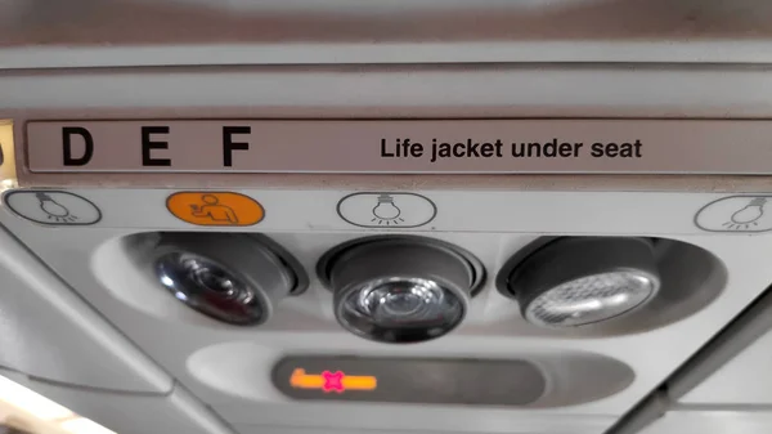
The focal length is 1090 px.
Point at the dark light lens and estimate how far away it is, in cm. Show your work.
Pixel: (400, 309)
Endpoints: (340, 309), (463, 309)
Size in pixels = 463 − 340 = 123 px
Real size ≈ 3.7 cm
Distance from the camera = focal length × real size / size in pixels = 1090 × 3.7 / 123 = 32.8 cm
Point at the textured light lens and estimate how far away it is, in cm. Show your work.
Pixel: (592, 299)
Endpoints: (525, 314), (659, 282)
Size in pixels = √((659 − 525)² + (314 − 282)²) = 138 px
Real size ≈ 4.1 cm
Distance from the camera = focal length × real size / size in pixels = 1090 × 4.1 / 138 = 32.4 cm
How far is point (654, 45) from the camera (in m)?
0.237
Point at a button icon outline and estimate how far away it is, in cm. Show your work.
Pixel: (377, 202)
Endpoints: (336, 207), (436, 210)
Size in pixels = √((436 − 336)² + (210 − 207)²) = 100 px
Real size ≈ 2.4 cm
Distance from the camera = focal length × real size / size in pixels = 1090 × 2.4 / 100 = 26.2 cm
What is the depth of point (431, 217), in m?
0.266
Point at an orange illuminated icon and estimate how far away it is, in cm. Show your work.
Pixel: (215, 209)
Endpoints: (166, 204), (264, 213)
Size in pixels = √((264 − 166)² + (213 − 204)²) = 98 px
Real size ≈ 2.4 cm
Distance from the camera = focal length × real size / size in pixels = 1090 × 2.4 / 98 = 26.7 cm
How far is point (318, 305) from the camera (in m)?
0.345
